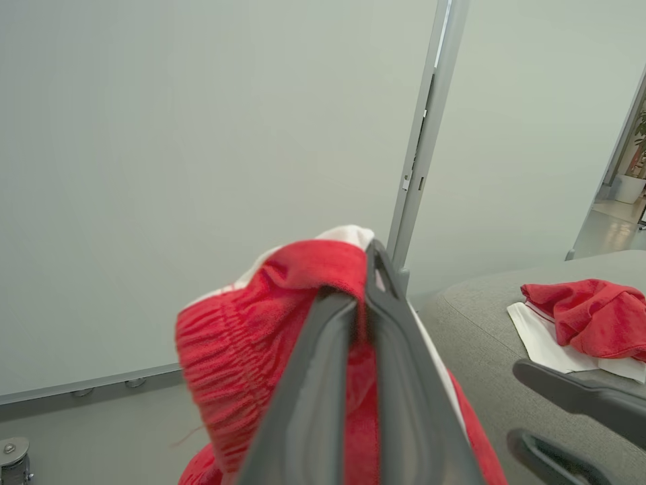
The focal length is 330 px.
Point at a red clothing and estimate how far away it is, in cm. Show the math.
Pixel: (596, 308)
Endpoints: (592, 355), (606, 281)
Apparent size = sqrt((606 - 592)^2 + (355 - 281)^2) = 75 px
Physical size ≈ 10.4 cm
Depth = focal length * physical size / apparent size = 330 * 10.4 / 75 = 45.8 cm
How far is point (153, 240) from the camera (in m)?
0.556
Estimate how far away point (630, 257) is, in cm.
95.8
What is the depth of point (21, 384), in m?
0.530
